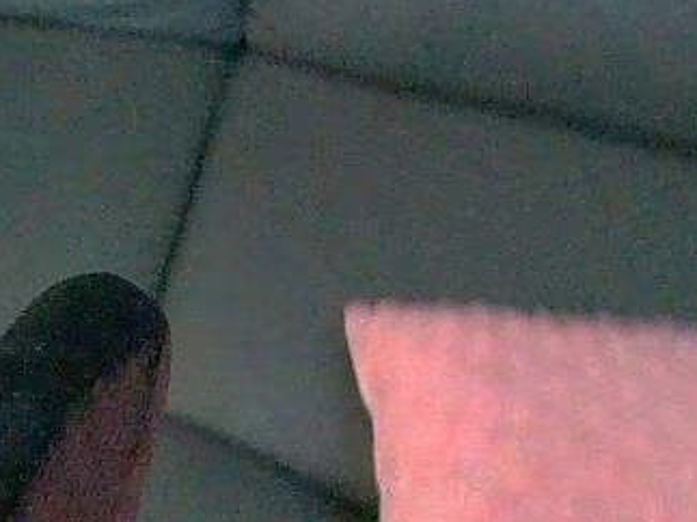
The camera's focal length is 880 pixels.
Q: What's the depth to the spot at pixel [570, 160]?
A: 49.4 cm.
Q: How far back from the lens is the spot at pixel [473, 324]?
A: 34.6 cm.
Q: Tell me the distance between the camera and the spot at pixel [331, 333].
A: 39.0 cm.
